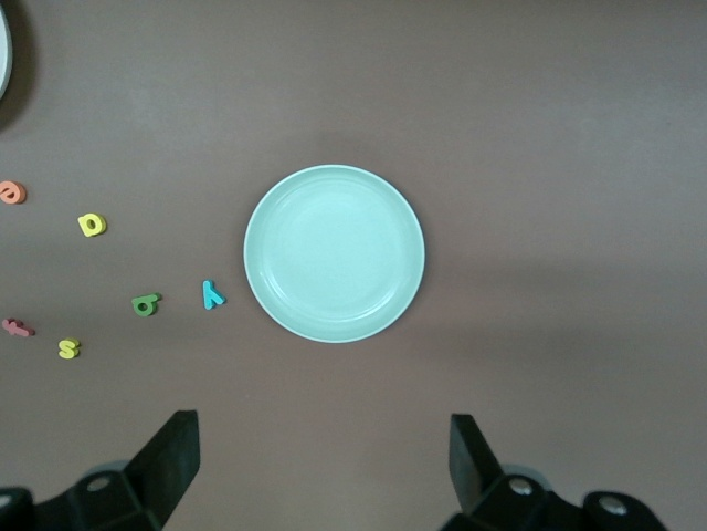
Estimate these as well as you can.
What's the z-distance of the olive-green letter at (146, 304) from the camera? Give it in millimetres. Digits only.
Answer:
516
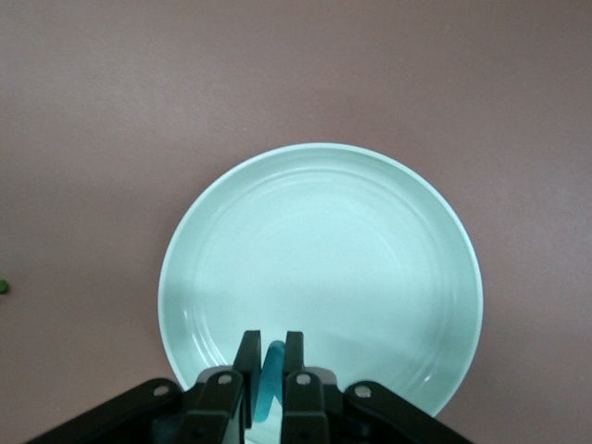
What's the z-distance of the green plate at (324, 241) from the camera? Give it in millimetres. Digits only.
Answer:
236
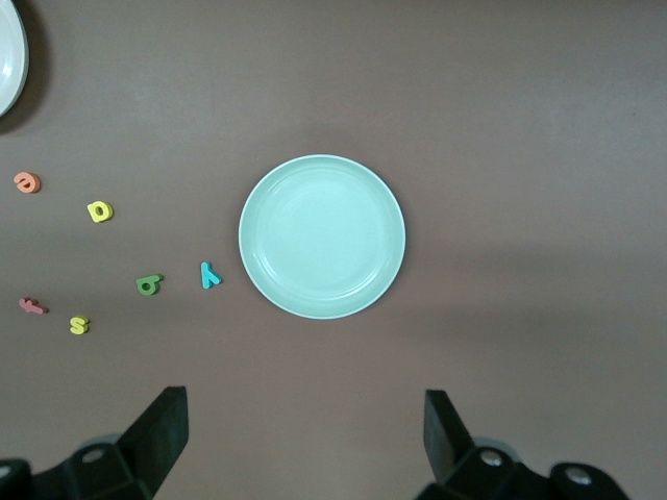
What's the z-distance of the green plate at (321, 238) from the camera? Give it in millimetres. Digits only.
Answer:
499
